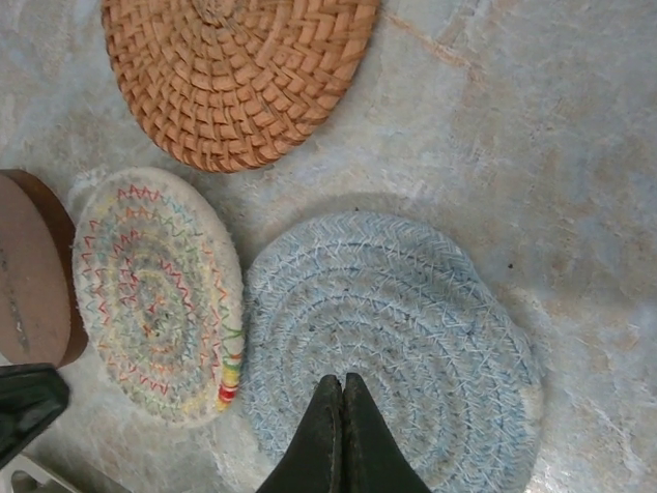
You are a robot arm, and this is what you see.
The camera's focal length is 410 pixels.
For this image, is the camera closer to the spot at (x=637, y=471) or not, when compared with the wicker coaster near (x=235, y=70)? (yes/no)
Yes.

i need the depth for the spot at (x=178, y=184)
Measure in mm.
Its depth is about 145 mm.

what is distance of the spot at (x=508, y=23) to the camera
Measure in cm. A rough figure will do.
The depth is 9 cm.

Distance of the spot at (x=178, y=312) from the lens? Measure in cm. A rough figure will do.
Looks like 16 cm.

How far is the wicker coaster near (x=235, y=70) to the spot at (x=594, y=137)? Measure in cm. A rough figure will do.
Roughly 10 cm in a straight line.

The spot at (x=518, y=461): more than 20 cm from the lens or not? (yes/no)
No.

